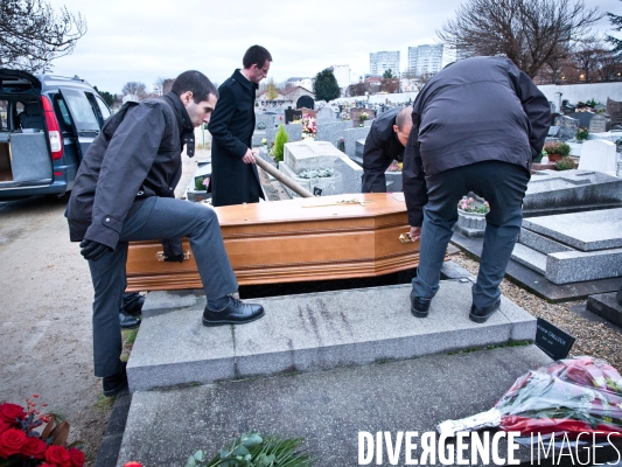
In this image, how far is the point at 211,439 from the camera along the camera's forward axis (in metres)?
1.69

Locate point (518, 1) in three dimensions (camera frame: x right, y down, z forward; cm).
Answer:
(756, -843, 1713)

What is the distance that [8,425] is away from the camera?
1.45m

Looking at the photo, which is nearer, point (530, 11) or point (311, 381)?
point (311, 381)

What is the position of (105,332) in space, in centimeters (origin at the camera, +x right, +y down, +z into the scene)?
(-95, 46, 218)

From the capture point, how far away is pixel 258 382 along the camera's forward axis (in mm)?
2035

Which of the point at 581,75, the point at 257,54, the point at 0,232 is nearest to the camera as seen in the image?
the point at 257,54

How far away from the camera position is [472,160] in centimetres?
195

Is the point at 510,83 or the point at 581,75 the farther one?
the point at 581,75

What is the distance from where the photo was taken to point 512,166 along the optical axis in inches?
78.9

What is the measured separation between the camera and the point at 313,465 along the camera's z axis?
158 centimetres

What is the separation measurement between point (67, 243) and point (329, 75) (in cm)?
4449

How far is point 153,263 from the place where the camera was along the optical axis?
2659 mm

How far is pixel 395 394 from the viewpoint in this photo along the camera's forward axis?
1938 mm

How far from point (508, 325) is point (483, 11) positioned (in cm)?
1901

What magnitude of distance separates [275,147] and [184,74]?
7242 millimetres

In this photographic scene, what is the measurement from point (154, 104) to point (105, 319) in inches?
39.5

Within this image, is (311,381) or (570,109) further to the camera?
(570,109)

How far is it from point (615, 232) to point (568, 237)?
440mm

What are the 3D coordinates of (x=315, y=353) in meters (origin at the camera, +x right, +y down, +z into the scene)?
(0.02, 0.53, 2.09)

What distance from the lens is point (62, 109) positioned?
22.2ft

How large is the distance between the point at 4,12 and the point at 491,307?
28.7 feet

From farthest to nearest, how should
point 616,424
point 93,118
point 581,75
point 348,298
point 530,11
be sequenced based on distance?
point 581,75
point 530,11
point 93,118
point 348,298
point 616,424
